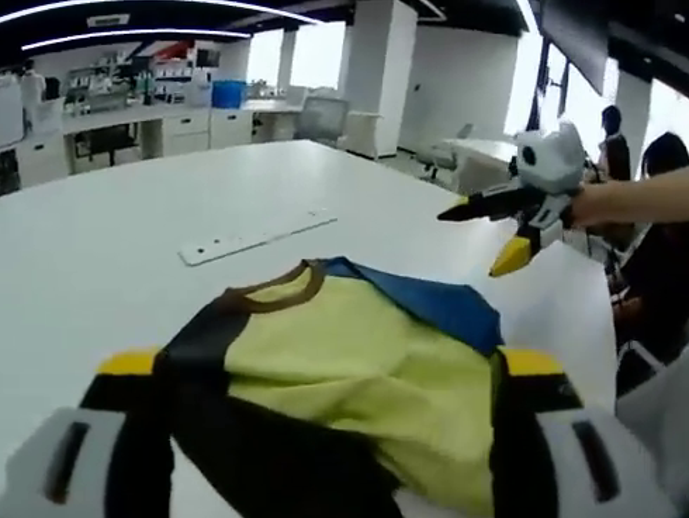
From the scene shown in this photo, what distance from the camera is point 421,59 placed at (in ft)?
14.023

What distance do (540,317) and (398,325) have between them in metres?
0.250

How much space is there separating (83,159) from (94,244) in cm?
272.7

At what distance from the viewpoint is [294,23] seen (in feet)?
16.039

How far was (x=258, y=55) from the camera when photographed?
5624 millimetres

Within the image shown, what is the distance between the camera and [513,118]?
3797 millimetres

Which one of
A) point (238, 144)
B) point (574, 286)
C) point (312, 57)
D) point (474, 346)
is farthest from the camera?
point (312, 57)

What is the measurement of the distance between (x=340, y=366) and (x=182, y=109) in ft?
8.772

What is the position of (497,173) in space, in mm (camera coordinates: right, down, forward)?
(1224, -643, 2062)

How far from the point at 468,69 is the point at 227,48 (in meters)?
5.559

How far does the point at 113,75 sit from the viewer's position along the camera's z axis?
141.69 inches

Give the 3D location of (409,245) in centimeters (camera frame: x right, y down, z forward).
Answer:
(11.7, -2.3, 52.3)

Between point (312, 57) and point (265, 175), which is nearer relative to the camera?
point (265, 175)

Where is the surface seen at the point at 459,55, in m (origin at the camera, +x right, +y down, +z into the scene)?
(2.016, -3.349, 3.862)

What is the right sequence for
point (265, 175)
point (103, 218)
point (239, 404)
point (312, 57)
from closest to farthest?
point (239, 404) → point (103, 218) → point (265, 175) → point (312, 57)

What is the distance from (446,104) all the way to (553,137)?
5.032 meters

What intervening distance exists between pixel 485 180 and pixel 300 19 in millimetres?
5192

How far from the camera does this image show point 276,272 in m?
0.403

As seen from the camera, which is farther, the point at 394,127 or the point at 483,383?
the point at 394,127

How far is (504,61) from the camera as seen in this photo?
11.391 feet

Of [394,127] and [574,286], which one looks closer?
[574,286]

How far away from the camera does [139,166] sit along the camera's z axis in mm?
681

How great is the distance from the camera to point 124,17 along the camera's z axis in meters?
2.875
